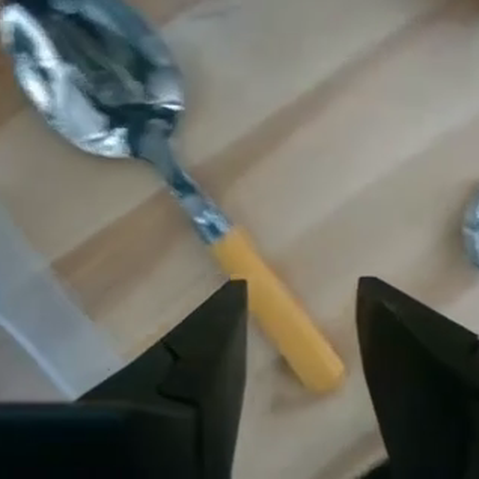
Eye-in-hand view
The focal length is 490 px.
In pixel coordinates, is x of the handle at (295,336) minus x of the spoon at (95,70) negative or positive?
positive
If a robot used the spoon at (95,70)'s position as its estimate of where the handle at (295,336) is, which way would that estimate be off in the image, right or left?
left
If the only one of the handle at (295,336) and the spoon at (95,70) left unmoved is the one nearest the lens, is the spoon at (95,70) left unmoved?
yes
Rotating the picture 90 degrees counterclockwise, which would sit farther left, the handle at (295,336) or the spoon at (95,70)?
the spoon
